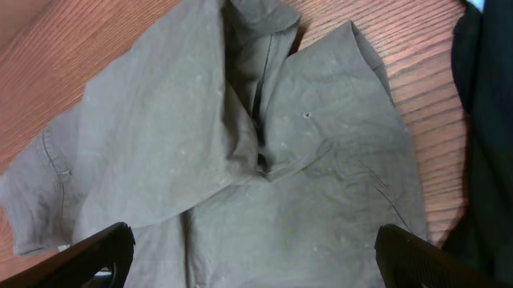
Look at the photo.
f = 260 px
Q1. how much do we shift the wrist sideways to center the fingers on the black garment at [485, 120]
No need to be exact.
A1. right by 15 centimeters

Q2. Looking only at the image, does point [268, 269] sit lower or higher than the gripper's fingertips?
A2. lower

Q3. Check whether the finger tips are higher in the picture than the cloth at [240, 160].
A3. no

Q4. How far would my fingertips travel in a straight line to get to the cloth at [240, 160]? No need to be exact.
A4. 11 centimeters

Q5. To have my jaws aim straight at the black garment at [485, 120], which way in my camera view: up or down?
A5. up

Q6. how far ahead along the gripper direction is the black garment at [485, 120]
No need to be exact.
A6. 9 centimeters

